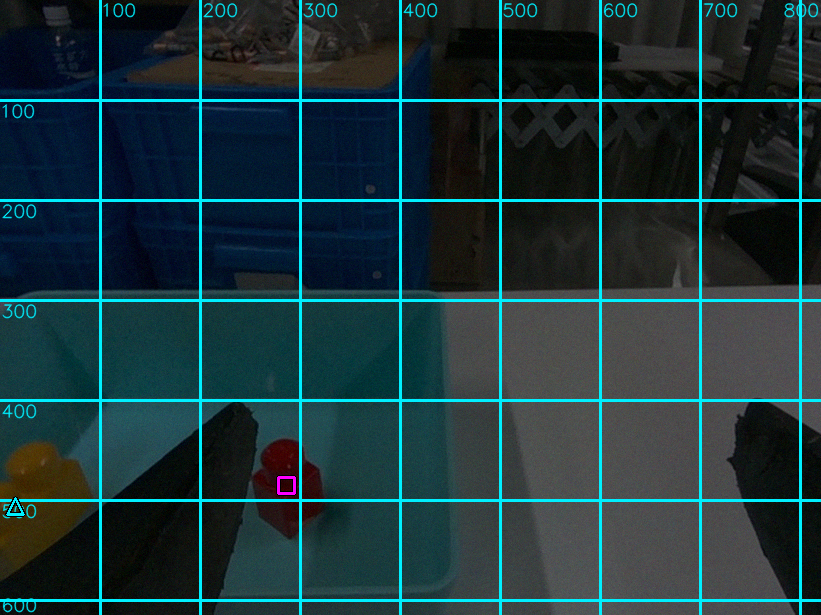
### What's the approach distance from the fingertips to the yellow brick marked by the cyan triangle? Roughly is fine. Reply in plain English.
14 centimeters from the fingertips.

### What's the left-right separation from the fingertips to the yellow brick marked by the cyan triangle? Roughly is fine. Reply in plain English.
24 centimeters left, roughly.

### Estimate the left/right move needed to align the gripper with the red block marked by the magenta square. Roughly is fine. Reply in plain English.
That's 10 centimeters left.

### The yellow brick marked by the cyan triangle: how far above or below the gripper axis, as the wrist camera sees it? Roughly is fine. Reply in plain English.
It's 20 centimeters down.

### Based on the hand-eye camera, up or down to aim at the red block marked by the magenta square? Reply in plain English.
Go down.

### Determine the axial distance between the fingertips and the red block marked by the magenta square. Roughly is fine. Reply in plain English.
I'd say 17 centimeters.

